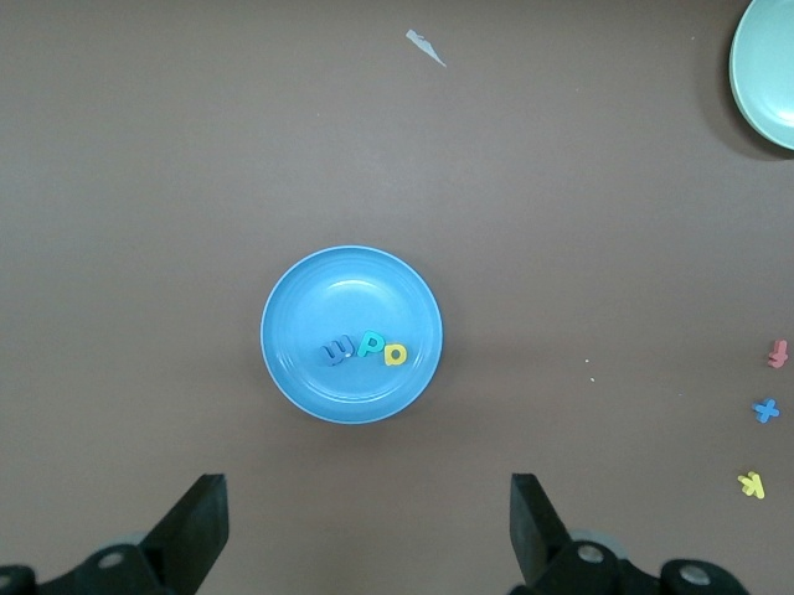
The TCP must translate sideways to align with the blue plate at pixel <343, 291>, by 5 centimeters to the left.
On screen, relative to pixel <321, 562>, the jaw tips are higher.
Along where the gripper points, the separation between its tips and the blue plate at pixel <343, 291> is 38 centimeters.
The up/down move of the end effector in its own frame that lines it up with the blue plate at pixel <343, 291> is 4 centimeters up.
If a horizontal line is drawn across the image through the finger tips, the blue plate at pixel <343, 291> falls above it.
